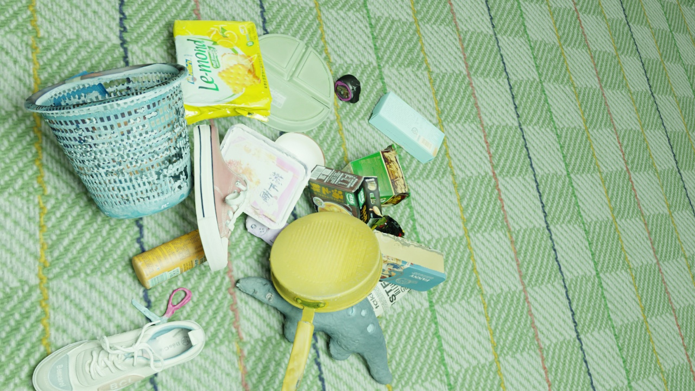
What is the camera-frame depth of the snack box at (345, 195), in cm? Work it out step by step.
Edges: (308, 188), (380, 202)
Real size parallel to the image plane ≈ 13.9 cm
Apparent size = sqrt((380 - 308)^2 + (202 - 188)^2) = 73 px
Focal length ≈ 500 px
Distance = focal length * real size / apparent size = 500 * 13.9 / 73 = 95.2 cm
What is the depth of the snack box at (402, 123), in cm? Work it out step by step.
Edges: (376, 103), (437, 152)
Real size parallel to the image plane ≈ 18.1 cm
Apparent size = sqrt((437 - 376)^2 + (152 - 103)^2) = 78 px
Distance = focal length * real size / apparent size = 500 * 18.1 / 78 = 116.0 cm
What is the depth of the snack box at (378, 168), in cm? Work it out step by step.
Edges: (342, 170), (395, 147)
Real size parallel to the image plane ≈ 11.9 cm
Apparent size = sqrt((395 - 342)^2 + (170 - 147)^2) = 58 px
Distance = focal length * real size / apparent size = 500 * 11.9 / 58 = 102.6 cm
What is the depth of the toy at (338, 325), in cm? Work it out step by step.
Edges: (236, 282), (387, 351)
Real size parallel to the image plane ≈ 30.3 cm
Apparent size = sqrt((387 - 236)^2 + (351 - 282)^2) = 166 px
Distance = focal length * real size / apparent size = 500 * 30.3 / 166 = 91.3 cm
